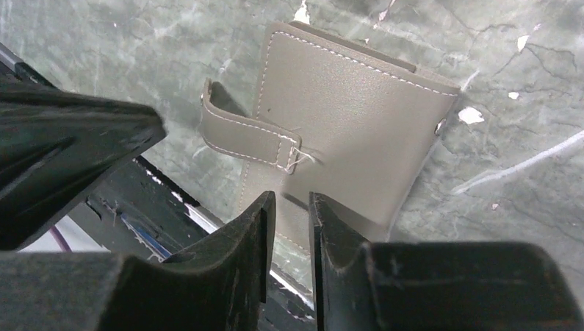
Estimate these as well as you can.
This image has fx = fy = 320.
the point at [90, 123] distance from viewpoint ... 13 centimeters
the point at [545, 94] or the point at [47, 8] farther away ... the point at [47, 8]
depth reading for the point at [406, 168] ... 12 centimeters
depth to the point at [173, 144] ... 22 centimeters
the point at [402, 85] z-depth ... 11 centimeters
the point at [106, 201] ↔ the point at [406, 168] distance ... 26 centimeters
